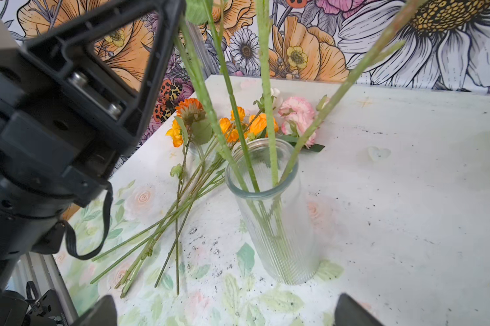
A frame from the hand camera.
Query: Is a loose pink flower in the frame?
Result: Yes
